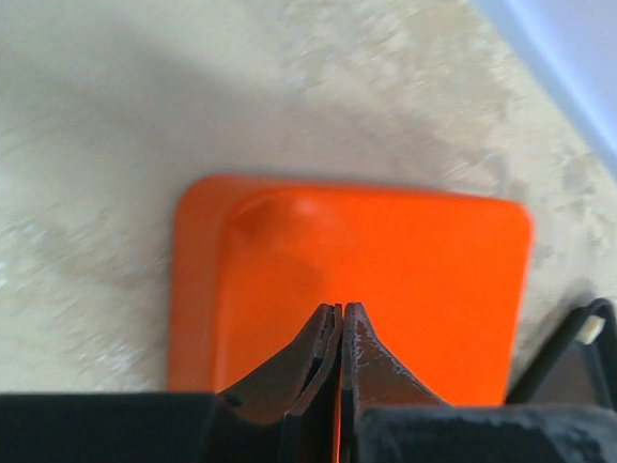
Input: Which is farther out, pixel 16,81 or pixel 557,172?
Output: pixel 557,172
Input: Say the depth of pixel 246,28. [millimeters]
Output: 226mm
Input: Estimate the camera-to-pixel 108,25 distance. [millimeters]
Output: 198mm
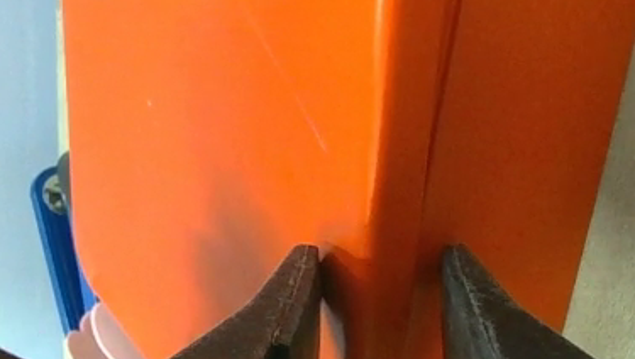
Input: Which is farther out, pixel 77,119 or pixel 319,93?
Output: pixel 77,119
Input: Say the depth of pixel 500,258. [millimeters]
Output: 151mm
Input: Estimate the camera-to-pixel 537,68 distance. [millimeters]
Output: 137mm
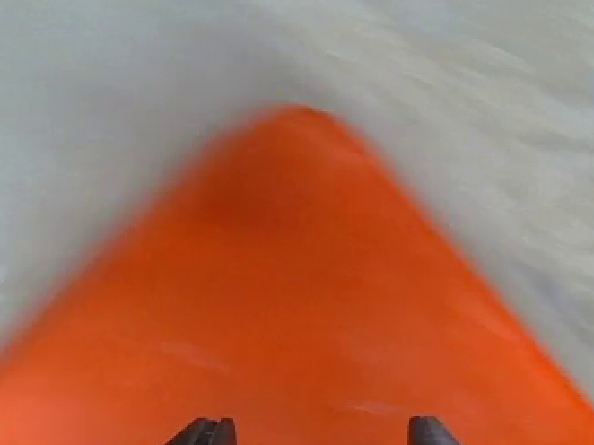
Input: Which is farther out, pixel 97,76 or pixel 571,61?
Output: pixel 571,61
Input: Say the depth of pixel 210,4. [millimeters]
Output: 254mm
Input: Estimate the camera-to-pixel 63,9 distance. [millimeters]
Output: 240mm
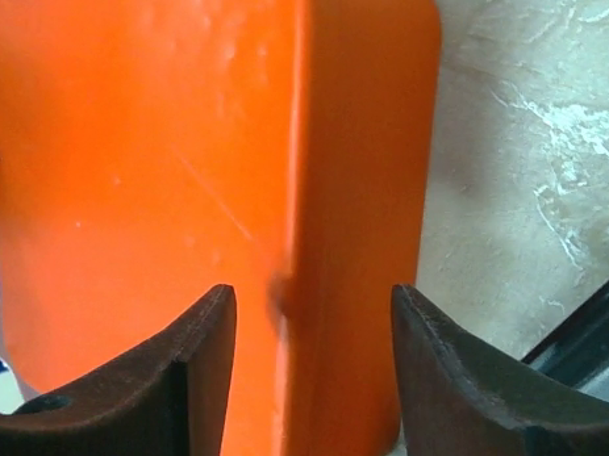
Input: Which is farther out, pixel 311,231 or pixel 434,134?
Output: pixel 434,134
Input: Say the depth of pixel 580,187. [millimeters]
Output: 158mm
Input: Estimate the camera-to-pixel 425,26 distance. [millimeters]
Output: 173mm
